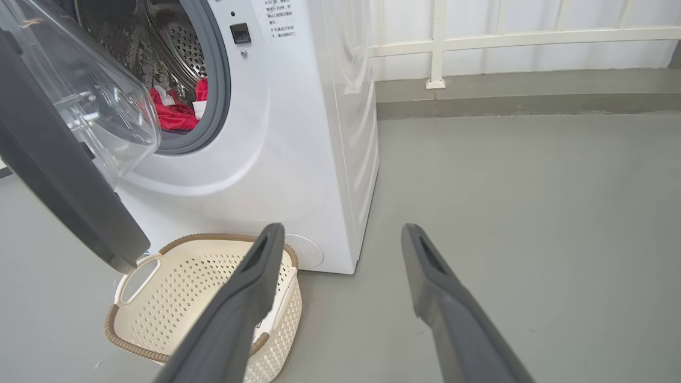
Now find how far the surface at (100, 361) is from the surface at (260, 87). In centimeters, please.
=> Around 60.5 cm.
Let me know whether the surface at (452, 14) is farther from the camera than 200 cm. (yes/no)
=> No.
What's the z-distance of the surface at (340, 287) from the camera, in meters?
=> It's about 0.603 m away.
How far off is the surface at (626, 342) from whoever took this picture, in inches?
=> I'd estimate 17.6 in.
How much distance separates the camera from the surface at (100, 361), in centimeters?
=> It's roughly 54.7 cm from the lens.
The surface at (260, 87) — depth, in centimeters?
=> The depth is 39.8 cm.
